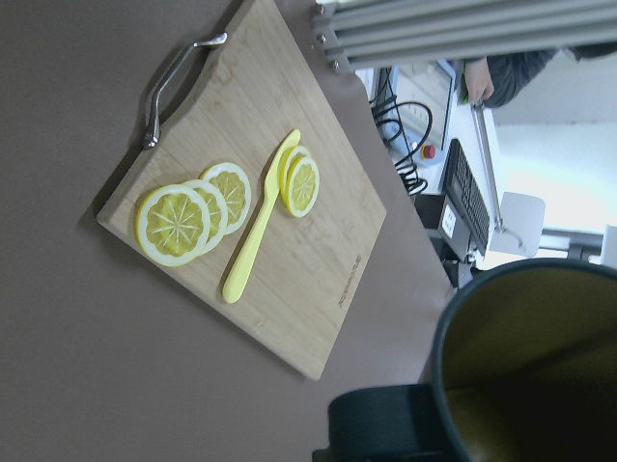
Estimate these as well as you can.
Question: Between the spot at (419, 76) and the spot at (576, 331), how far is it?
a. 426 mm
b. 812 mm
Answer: b

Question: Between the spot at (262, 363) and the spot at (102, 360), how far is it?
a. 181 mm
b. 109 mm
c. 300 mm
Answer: a

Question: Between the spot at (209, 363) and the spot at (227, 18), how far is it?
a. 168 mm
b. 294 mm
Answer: b

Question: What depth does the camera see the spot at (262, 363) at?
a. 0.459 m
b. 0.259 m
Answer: a

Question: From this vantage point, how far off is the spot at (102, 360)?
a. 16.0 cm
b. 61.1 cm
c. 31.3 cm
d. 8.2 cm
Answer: c

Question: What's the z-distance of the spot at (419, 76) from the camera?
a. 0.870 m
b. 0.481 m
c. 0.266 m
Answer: a

